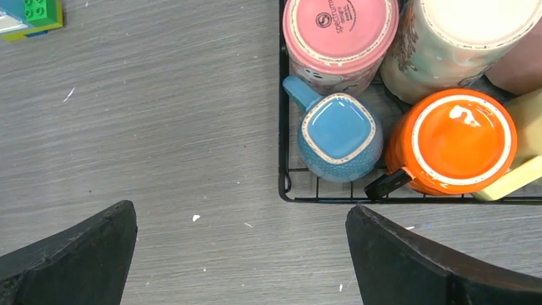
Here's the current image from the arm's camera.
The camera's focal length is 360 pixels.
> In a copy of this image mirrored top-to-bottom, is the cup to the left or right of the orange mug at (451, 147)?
left
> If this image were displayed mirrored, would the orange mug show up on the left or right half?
left
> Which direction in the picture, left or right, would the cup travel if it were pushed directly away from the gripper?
right
